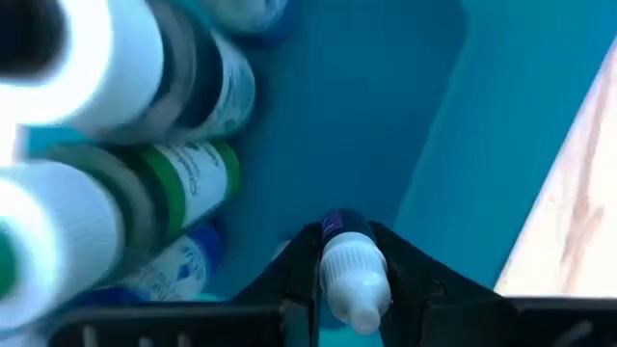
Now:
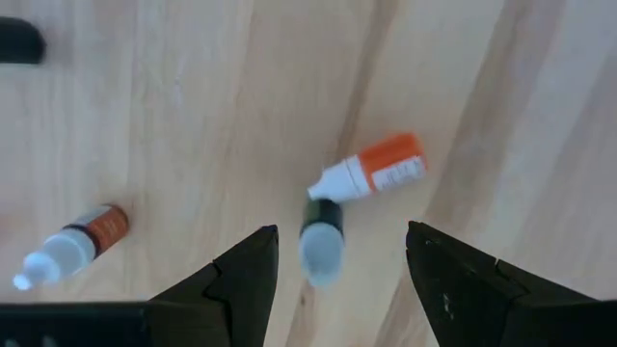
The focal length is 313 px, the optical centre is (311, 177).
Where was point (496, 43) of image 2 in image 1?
out of view
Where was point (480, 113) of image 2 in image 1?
out of view
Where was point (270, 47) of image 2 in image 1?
out of view
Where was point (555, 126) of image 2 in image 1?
out of view
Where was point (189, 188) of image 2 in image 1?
out of view
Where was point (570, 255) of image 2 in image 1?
out of view
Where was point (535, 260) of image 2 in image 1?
out of view
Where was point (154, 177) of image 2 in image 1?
out of view
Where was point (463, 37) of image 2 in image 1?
out of view
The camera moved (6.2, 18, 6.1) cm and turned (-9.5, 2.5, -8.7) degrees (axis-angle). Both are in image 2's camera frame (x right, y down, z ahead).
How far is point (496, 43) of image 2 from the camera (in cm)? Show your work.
Same point in image 1: out of view, so can't triangulate
Estimated depth ≈ 13.9 cm
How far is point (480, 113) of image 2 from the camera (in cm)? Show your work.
Same point in image 1: out of view, so can't triangulate
Estimated depth ≈ 15.0 cm
